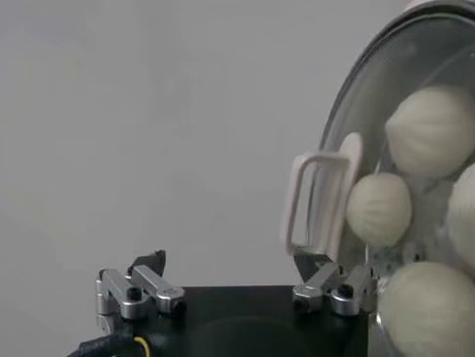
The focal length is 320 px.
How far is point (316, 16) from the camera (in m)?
0.54
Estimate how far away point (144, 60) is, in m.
0.55
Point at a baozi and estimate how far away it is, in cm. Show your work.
Position in the image: (433, 124)
Endpoints: (431, 86), (431, 178)
Apparent span = 178 - 86 = 92 px
Actual span ~ 7.2 cm
Depth = focal length * actual span / apparent span = 320 * 7.2 / 92 = 25.0 cm
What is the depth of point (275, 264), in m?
0.56
